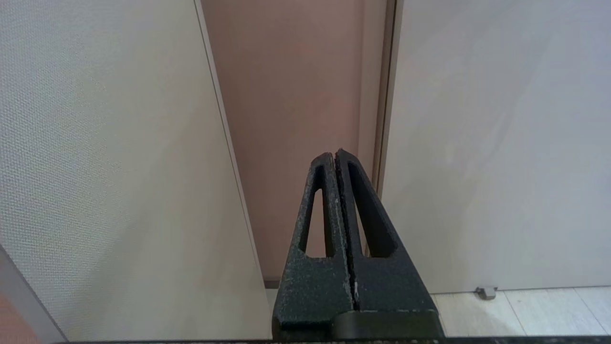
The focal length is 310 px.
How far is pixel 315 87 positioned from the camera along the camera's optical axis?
1.983ft

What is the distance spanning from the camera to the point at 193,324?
15.42 inches

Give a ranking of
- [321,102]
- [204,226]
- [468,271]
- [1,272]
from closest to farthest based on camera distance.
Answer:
[1,272]
[204,226]
[321,102]
[468,271]

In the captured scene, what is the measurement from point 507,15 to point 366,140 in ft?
1.004

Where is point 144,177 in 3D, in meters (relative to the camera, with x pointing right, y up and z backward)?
(-0.155, -0.002, -0.297)

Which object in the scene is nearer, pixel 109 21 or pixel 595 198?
pixel 109 21

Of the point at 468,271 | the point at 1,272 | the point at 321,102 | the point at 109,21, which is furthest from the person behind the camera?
the point at 468,271

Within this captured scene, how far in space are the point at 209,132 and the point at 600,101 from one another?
0.671 meters

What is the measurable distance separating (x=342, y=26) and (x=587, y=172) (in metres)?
0.573

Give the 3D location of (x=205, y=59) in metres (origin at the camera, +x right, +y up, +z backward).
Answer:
(-0.153, 0.177, -0.468)

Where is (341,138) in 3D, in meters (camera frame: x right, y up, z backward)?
(0.077, 0.080, -0.661)

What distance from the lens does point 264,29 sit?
1.811ft

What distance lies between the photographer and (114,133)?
0.844 feet

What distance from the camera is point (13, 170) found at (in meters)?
0.172

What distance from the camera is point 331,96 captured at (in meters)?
0.611

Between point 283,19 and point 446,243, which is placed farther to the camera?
point 446,243

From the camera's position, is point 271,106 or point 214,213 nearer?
point 214,213

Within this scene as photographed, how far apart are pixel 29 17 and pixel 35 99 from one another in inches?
1.90

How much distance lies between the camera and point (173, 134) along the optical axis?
35.6 centimetres

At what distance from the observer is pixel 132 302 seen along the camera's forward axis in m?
0.273

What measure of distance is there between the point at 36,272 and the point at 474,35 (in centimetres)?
60.0

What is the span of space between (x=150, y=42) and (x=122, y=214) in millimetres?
176

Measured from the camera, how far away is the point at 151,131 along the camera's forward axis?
1.020ft
